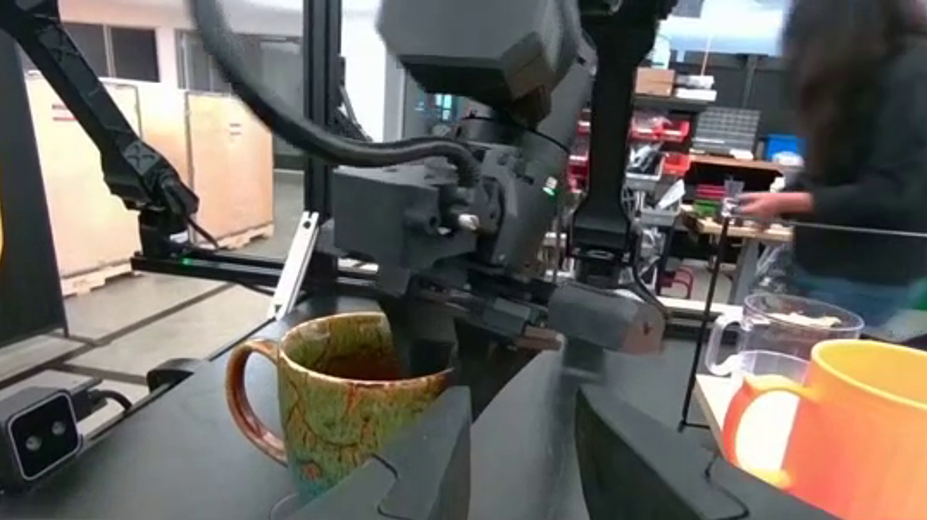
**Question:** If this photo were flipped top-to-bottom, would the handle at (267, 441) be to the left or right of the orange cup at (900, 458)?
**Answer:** left

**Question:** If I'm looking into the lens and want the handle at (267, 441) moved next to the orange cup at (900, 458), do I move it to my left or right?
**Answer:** left

